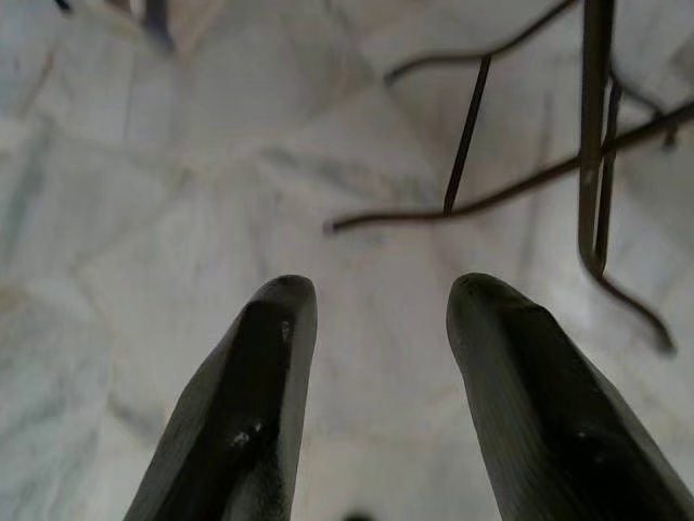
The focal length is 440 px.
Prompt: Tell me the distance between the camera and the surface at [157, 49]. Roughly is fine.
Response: roughly 101 centimeters

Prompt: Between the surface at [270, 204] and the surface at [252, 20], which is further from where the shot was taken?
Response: the surface at [252, 20]

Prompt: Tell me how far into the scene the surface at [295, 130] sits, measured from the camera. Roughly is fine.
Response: roughly 93 centimeters

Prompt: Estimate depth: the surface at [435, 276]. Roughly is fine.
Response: roughly 82 centimeters

